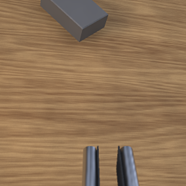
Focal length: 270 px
Seen from the camera, of the block seen at x=73, y=10 and the spot at pixel x=69, y=157 the further one is the block seen at x=73, y=10.
Seen from the camera, of the spot at pixel x=86, y=85 and the spot at pixel x=4, y=165 the further one is the spot at pixel x=86, y=85.
Seen from the camera, of the spot at pixel x=63, y=93 and the spot at pixel x=178, y=13 the further one is the spot at pixel x=178, y=13.
Seen from the camera, of the spot at pixel x=159, y=159 and the spot at pixel x=137, y=69 the further one is the spot at pixel x=137, y=69.
Straight-line distance, the block seen at x=73, y=10 to the spot at pixel x=137, y=69: 3.9 in.
The real-world distance between the spot at pixel x=69, y=157 and the spot at pixel x=4, y=165 is approximately 2.2 in.
